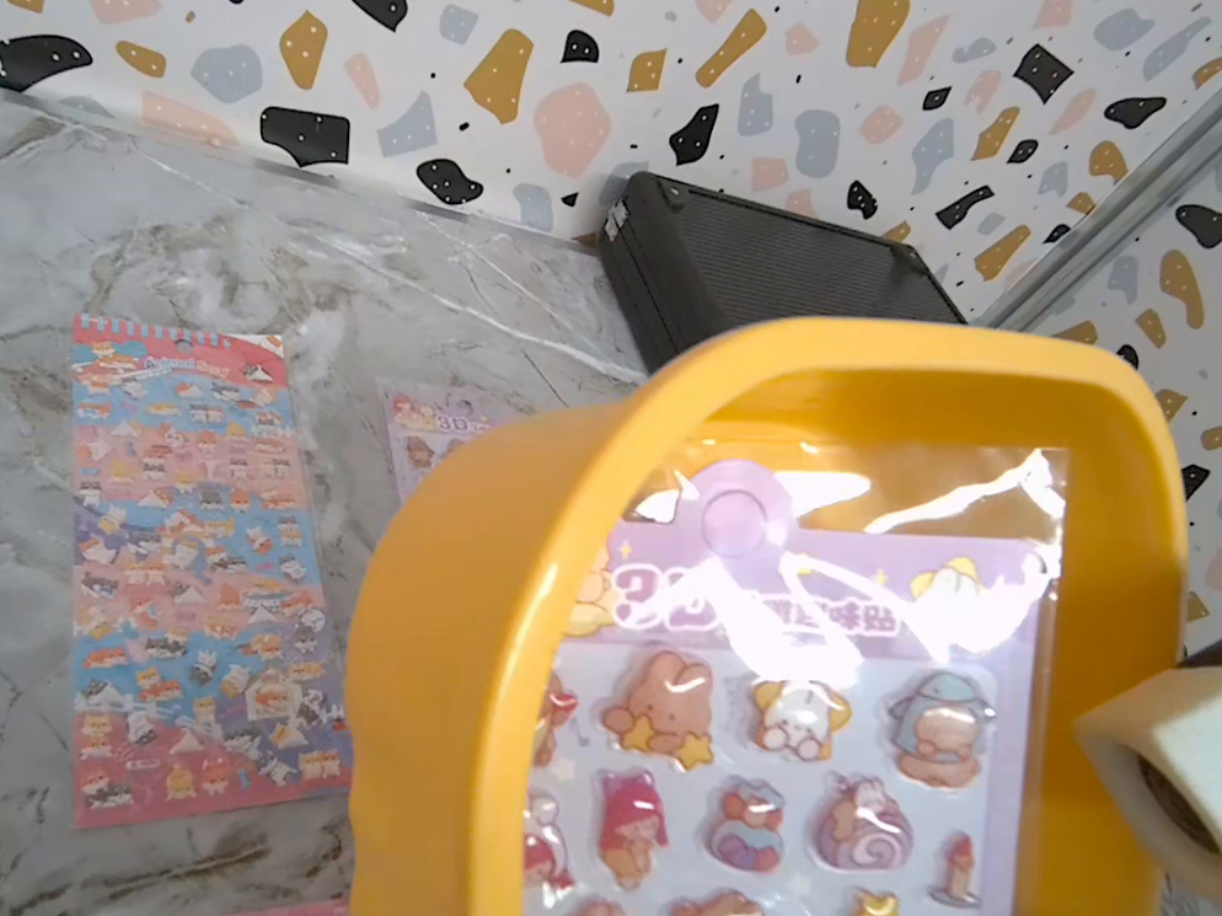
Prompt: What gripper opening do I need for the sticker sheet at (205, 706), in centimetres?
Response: around 9.2 centimetres

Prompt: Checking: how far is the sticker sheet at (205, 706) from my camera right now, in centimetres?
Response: around 29.9 centimetres

